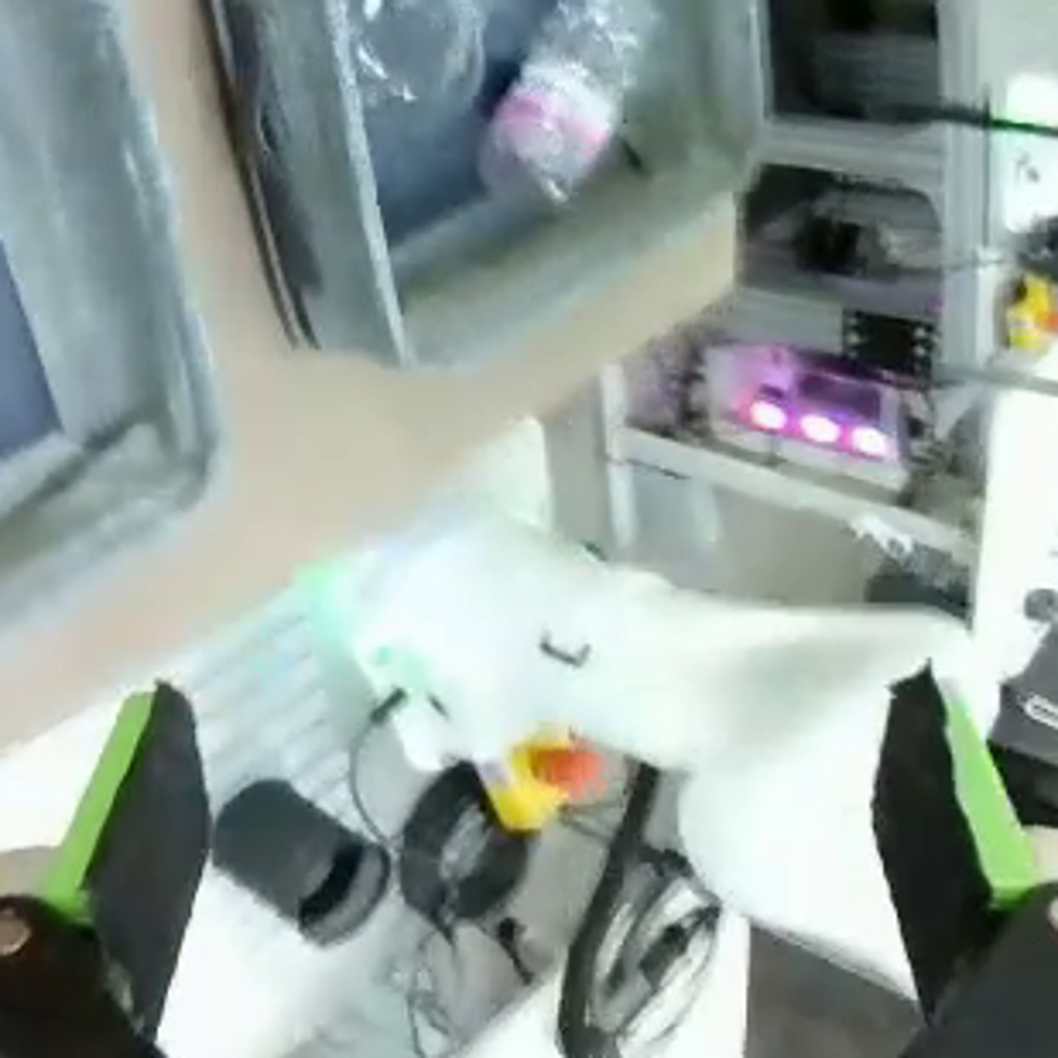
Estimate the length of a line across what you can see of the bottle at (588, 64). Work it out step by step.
Actual span: about 5.7 cm
Endpoints: (536, 38), (634, 87)
Span in pixels = sqrt((634 - 536)^2 + (87 - 38)^2) = 110 px
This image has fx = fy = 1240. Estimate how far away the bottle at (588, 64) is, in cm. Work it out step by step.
Distance = focal length * actual span / span in pixels = 1240 * 5.7 / 110 = 64.3 cm
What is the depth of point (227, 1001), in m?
0.844
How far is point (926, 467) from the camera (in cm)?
226.7
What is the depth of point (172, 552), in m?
0.546
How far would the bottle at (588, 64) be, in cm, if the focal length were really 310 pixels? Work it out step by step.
Distance = focal length * actual span / span in pixels = 310 * 5.7 / 110 = 16.1 cm
